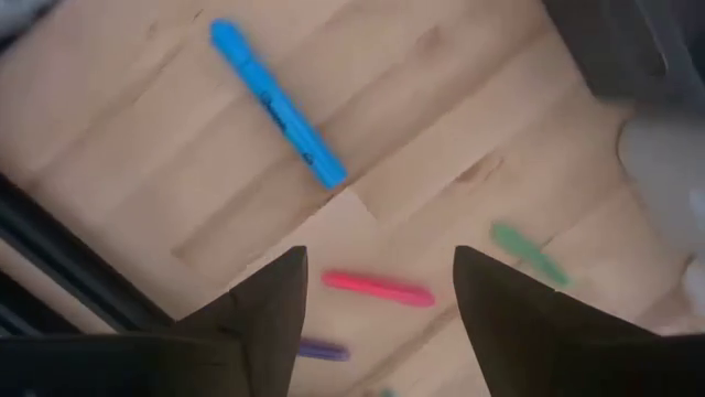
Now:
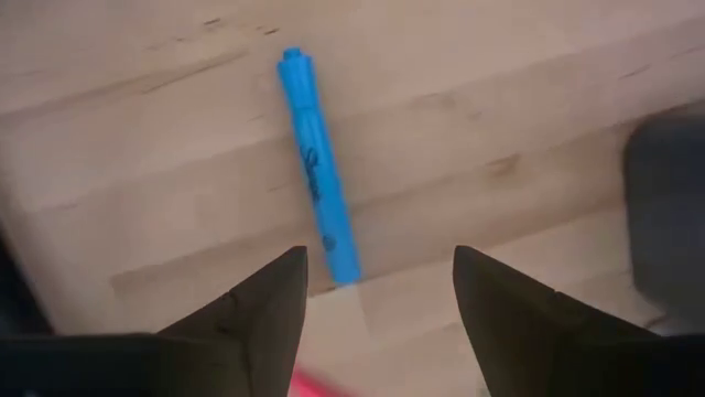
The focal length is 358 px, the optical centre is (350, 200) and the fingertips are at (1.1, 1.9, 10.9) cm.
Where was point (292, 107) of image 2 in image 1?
[235, 66]
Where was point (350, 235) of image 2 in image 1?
[325, 146]
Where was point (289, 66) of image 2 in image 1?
[219, 36]
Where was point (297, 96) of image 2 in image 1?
[235, 56]
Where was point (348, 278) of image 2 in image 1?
[337, 181]
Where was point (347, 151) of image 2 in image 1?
[295, 84]
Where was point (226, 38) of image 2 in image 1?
[165, 39]
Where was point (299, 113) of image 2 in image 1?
[242, 68]
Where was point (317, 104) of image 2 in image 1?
[253, 55]
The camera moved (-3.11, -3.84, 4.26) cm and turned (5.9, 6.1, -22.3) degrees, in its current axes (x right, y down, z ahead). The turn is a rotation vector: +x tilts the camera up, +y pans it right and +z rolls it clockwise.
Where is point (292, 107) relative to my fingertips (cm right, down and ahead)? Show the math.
Same point in image 1: (235, 66)
Lens distortion: small
Without the rotation = (235, 66) rotated by (-5.9, -6.1, 22.3) degrees = (251, 62)
Shift in y = 62 - 107 = -45 px
Pixels from centre = 62 - 200 = -138 px
Depth = (focal length × move down - pixels from centre × move ahead) / shift = (358 × (-3.84) - (-138) × 4.26) / (-45) = (-1374.72 - (-587.88)) / (-45) = -786.84 / (-45) = 17.5 cm
Right of the camera = (x - centre x) × depth / focal length = (292 - 350) × 17.5 / 358 = -2.8 cm
Down from the camera = (y - centre y) × depth / focal length = (107 - 200) × 17.5 / 358 = -4.5 cm
From the fingertips = (right, down, depth) - fingertips = (-2.8, -4.5, 17.5) - (1.1, 1.9, 10.9) = (-3.9, -6.4, 6.6) cm
Between the fingers? no
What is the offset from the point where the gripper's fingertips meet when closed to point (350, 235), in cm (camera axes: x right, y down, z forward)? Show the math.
Same point in image 1: (325, 146)
Lens distortion: small
Without the rotation = (325, 146) rotated by (-5.9, -6.1, 22.3) degrees = (303, 169)
Shift in y = 169 - 235 = -66 px
Pixels from centre = 169 - 200 = -31 px
Depth = (focal length × move down - pixels from centre × move ahead) / shift = (358 × (-3.84) - (-31) × 4.26) / (-66) = (-1374.72 - (-132.06)) / (-66) = -1242.66 / (-66) = 18.8 cm
Right of the camera = (x - centre x) × depth / focal length = (350 - 350) × 18.8 / 358 = 0.0 cm
Down from the camera = (y - centre y) × depth / focal length = (235 - 200) × 18.8 / 358 = 1.8 cm
From the fingertips = (right, down, depth) - fingertips = (0.0, 1.8, 18.8) - (1.1, 1.9, 10.9) = (-1.1, -0.1, 7.9) cm
Between the fingers? no
